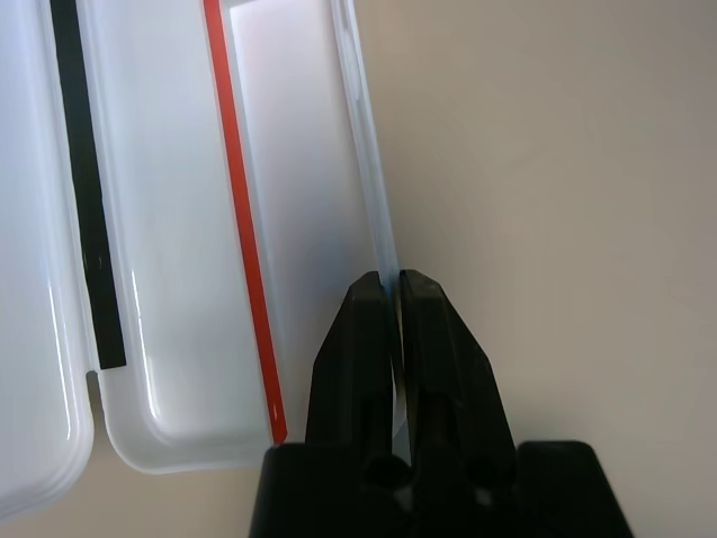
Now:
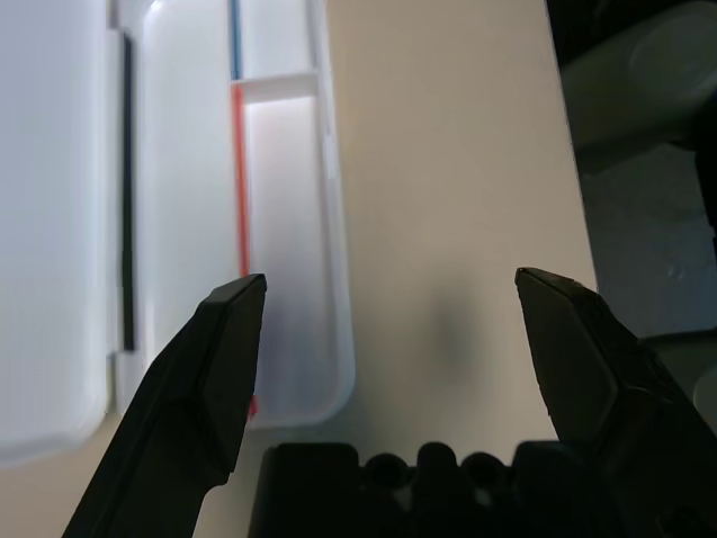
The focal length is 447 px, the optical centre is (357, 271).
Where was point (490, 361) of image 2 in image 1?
[646, 347]
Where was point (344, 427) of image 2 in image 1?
hidden
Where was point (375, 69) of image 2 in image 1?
out of view
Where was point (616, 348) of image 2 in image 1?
on the gripper
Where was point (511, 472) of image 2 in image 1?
on the gripper
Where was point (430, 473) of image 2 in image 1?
on the gripper
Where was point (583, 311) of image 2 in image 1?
on the gripper
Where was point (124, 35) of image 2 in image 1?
out of view
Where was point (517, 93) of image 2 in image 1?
out of view
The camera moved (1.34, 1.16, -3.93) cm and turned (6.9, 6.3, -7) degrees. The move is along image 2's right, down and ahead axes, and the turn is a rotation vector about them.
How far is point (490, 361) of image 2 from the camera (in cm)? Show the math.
In image 1: (646, 347)
Lens distortion: small
Without the rotation = (646, 347) rotated by (-6.9, -6.3, 7) degrees = (575, 428)
Disparity in x = 575 - 490 = 85 px
Pixels from centre = 575 - 357 = 218 px
Depth = (focal length * move right - pixels from centre * move ahead) / disparity = (447 * 1.34 - 218 * (-3.93)) / 85 = (598.98 - (-856.74)) / 85 = 1455.72 / 85 = 17.1 cm
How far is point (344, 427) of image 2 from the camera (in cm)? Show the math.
In image 1: hidden, so can't triangulate
Depth by eye: about 16.8 cm
